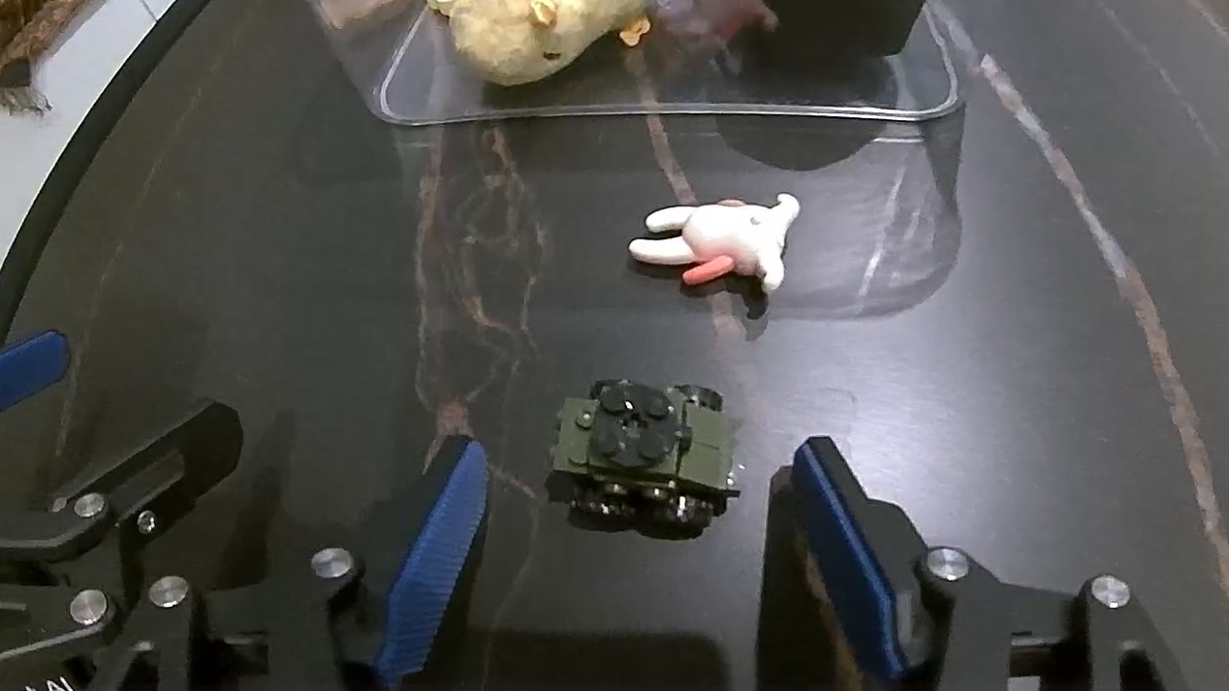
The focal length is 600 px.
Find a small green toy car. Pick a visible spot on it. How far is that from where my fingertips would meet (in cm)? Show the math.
Where the fingertips would meet: pixel (642, 448), depth ≈ 12.9 cm
Small green toy car: pixel (651, 455), depth ≈ 10.5 cm
Forward = object depth - fingertip depth = 10.5 - 12.9 = -2.4 cm
Right of the fingertips ≈ 0.1 cm
Down from the fingertips ≈ -0.5 cm
Total distance = √(forward² + right² + down²) = √((-2.4)² + 0.1² + (-0.5)²) = 2.5 cm
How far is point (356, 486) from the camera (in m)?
0.138
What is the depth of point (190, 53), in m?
0.281
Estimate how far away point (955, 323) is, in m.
0.142
